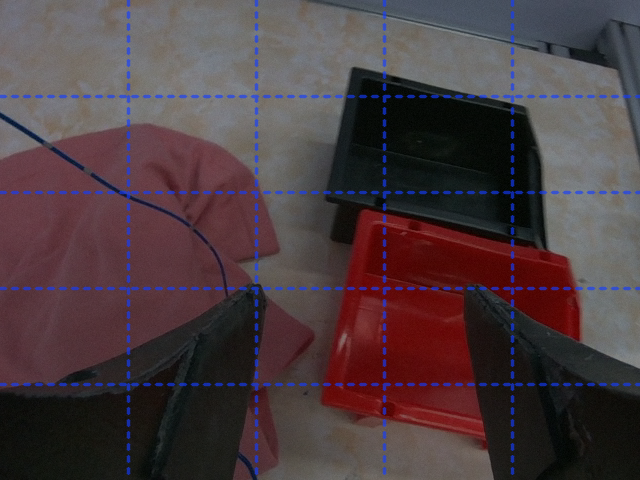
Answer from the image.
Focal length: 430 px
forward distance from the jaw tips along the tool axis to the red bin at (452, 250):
3.8 inches
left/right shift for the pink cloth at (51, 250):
8.5 inches to the left
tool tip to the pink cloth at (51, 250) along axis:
4.0 inches
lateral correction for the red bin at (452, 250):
2.3 inches to the right
